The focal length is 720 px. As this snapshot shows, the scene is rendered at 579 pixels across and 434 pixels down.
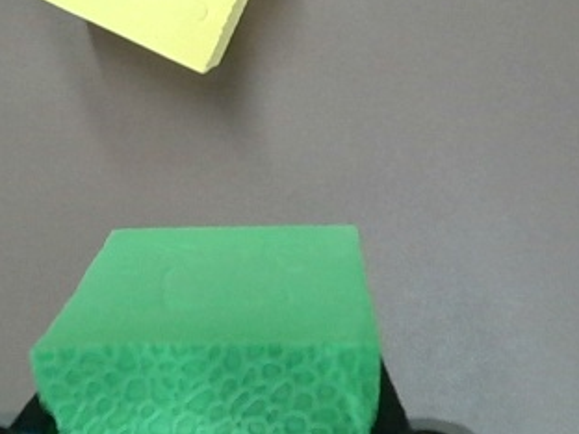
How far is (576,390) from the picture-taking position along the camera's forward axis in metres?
0.325

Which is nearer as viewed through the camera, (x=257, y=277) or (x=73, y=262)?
(x=257, y=277)

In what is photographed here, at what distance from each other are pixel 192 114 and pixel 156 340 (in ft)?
0.604

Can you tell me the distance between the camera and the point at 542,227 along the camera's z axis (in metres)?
0.306

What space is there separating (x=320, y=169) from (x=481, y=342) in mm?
103

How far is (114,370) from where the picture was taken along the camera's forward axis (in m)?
0.121

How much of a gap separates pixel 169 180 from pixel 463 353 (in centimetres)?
14.6

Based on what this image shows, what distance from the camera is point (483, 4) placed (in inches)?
11.08

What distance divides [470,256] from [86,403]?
217 mm

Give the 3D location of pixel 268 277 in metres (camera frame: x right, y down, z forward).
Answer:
(-0.004, 0.012, 0.145)

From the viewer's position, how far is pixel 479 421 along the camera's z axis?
1.081 ft

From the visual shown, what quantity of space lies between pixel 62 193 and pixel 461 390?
0.630 ft

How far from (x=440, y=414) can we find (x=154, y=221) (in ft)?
0.495

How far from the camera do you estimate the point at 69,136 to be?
0.970 feet

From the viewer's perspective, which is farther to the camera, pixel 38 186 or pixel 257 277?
pixel 38 186

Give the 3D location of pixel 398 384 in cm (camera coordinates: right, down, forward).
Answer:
(4.7, 7.2, 32.5)

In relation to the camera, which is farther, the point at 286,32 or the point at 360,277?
the point at 286,32

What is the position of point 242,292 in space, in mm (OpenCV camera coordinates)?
(-9, 14, 138)

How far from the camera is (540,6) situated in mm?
282

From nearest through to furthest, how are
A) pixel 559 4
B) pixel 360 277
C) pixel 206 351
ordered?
pixel 206 351
pixel 360 277
pixel 559 4

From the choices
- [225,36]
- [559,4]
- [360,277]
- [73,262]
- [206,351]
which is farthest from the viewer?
[73,262]

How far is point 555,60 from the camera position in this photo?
11.32 inches

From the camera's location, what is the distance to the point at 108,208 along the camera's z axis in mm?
304
